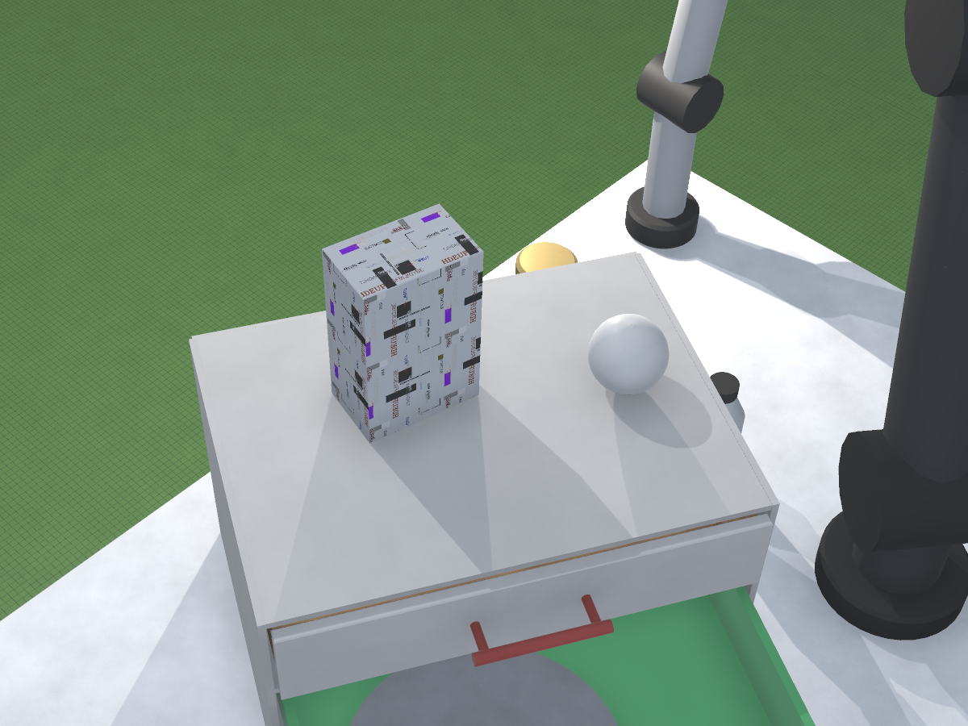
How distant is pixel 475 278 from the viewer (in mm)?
1155

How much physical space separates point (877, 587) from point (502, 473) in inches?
17.08

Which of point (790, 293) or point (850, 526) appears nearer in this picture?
point (850, 526)

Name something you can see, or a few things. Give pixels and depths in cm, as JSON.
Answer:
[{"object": "ball", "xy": [628, 354], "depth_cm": 121.3}]

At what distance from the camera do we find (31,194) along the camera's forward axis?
2917 mm

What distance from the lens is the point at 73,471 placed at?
2.444 metres

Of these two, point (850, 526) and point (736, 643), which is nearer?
point (736, 643)

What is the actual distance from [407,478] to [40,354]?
160.0cm

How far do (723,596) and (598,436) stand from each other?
19.1 centimetres

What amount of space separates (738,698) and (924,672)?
9.33 inches

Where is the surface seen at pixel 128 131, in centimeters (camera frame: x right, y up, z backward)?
(-71.8, 46.7, -305.8)

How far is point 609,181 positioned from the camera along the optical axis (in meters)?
2.986

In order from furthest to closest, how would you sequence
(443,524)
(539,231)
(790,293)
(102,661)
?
(539,231), (790,293), (102,661), (443,524)

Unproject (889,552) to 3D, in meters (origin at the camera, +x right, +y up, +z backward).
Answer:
(0.370, -0.173, -1.380)

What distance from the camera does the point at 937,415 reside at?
127.5cm

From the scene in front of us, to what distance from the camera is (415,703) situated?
123.8cm

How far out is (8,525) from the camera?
2366mm

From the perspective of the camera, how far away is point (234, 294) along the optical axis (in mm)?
2738
